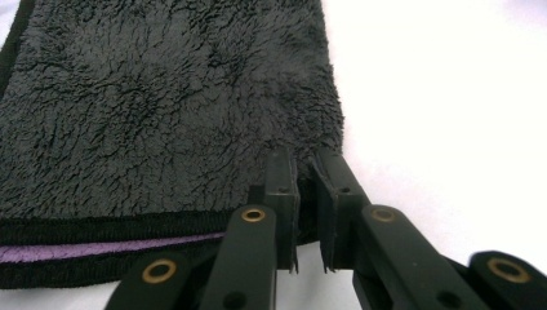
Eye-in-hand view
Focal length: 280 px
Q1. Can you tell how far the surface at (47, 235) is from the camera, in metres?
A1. Approx. 0.096 metres

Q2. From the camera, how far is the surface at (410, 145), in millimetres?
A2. Approx. 139 millimetres

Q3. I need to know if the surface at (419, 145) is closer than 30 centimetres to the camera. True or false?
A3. True

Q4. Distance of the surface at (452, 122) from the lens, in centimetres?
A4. Approx. 14.6 centimetres

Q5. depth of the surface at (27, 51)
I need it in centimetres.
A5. Approx. 12.0 centimetres

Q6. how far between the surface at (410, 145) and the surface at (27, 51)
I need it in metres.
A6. Approx. 0.180 metres

